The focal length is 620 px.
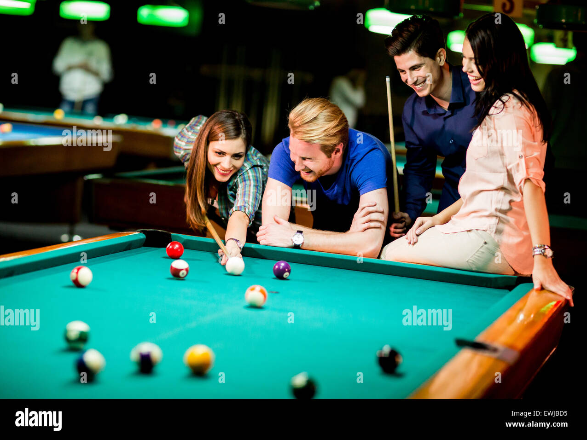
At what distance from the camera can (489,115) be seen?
7.40ft

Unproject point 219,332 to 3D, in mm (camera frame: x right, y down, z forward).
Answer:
(-187, 284, 1560)

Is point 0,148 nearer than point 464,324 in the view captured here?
No

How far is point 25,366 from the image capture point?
51.5 inches

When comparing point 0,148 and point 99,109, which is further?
point 99,109

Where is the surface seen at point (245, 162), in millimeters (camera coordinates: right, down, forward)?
(-232, -280, 2982)

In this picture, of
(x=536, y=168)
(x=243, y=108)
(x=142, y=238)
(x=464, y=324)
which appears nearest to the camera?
(x=464, y=324)

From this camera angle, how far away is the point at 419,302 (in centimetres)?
189

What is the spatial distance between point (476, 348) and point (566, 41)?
6090 mm

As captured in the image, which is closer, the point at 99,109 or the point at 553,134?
the point at 553,134

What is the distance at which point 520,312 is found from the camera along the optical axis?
1.68m

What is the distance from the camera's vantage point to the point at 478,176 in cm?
233

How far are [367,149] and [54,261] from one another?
4.61 feet

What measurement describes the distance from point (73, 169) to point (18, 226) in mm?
1359

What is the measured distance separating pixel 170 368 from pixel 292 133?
5.08ft

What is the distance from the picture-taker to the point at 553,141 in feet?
17.7

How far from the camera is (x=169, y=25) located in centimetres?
635

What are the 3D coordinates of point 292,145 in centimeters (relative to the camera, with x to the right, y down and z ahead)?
(0, -33, 268)

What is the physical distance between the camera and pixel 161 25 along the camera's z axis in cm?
624

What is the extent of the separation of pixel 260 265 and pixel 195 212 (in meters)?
0.67

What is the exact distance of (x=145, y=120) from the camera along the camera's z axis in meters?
7.60

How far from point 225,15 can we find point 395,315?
9.51 meters

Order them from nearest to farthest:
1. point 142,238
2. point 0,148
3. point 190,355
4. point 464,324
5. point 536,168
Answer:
point 190,355
point 464,324
point 536,168
point 142,238
point 0,148
